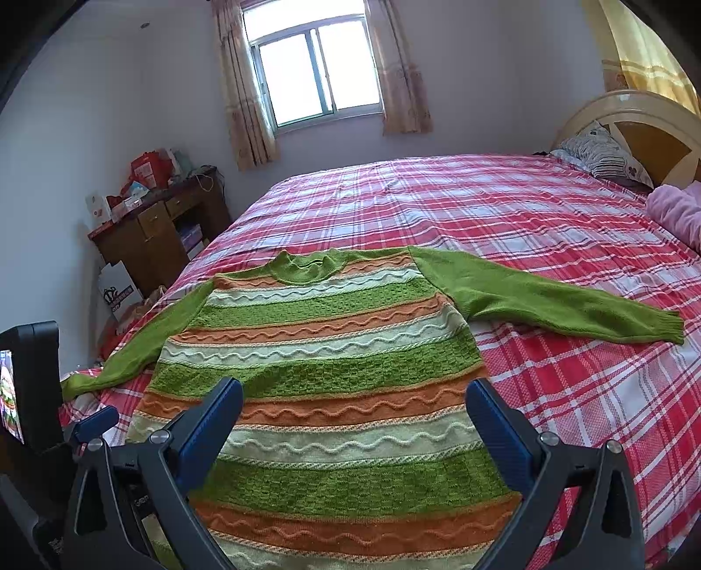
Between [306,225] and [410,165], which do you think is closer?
[306,225]

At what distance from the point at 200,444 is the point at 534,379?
10.21 inches

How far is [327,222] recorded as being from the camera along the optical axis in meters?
0.632

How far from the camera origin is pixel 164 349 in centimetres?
31.3

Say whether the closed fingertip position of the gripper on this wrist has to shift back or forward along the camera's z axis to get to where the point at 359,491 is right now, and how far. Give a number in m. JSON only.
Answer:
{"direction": "forward", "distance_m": 0.038}

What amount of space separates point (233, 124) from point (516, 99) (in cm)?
238.0

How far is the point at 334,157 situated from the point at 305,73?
837 mm

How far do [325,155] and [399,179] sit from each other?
143.3 centimetres

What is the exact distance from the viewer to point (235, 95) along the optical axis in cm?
156.3

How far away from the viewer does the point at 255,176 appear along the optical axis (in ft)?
6.861

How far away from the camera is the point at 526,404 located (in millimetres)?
193

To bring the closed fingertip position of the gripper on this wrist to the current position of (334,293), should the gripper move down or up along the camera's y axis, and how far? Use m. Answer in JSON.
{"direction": "up", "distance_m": 0.047}

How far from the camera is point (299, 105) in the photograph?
1803mm

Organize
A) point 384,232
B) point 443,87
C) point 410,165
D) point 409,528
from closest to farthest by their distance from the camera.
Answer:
point 409,528
point 384,232
point 410,165
point 443,87

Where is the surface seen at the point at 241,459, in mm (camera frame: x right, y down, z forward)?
(-102, 145, 202)

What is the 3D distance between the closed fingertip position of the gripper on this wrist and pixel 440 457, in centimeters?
12.2

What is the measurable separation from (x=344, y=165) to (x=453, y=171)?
53.88 inches

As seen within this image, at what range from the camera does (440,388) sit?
0.228 meters

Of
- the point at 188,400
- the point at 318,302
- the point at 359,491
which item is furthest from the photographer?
the point at 318,302

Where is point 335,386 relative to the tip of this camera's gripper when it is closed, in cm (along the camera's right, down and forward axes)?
(-1.7, 4.5, 12.2)

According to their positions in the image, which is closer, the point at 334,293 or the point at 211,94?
the point at 334,293

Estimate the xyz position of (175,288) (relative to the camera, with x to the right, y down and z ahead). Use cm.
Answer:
(-41.2, -3.0, 52.9)

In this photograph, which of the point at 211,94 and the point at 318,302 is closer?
the point at 318,302

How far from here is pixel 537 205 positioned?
521mm

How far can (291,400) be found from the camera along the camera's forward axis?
245 millimetres

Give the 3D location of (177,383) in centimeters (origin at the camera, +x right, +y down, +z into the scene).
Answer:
(-22.2, 10.4, 27.7)

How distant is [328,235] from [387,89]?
1.828 meters
